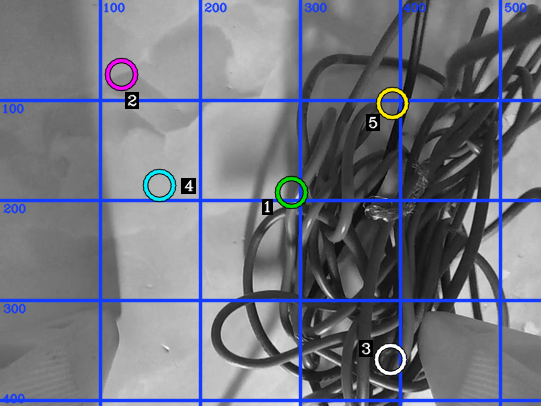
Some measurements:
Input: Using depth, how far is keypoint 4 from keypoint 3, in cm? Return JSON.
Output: {"value_cm": 9.0}
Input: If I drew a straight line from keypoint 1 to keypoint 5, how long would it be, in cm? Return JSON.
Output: {"value_cm": 5.8}
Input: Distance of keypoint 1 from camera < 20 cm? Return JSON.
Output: {"value": true}
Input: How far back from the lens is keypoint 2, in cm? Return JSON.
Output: {"value_cm": 9.4}
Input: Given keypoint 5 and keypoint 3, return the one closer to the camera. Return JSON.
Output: {"value": "keypoint 3"}
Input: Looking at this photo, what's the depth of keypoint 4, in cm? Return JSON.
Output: {"value_cm": 10.0}
